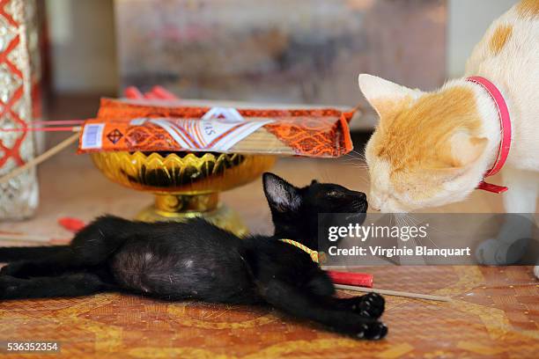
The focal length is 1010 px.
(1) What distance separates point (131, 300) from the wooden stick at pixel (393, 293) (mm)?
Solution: Looks like 241 mm.
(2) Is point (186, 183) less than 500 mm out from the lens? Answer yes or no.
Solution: No.
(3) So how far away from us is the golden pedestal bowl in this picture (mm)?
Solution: 1042 mm from the camera.
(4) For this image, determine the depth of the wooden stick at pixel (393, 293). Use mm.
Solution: About 939 mm from the camera.
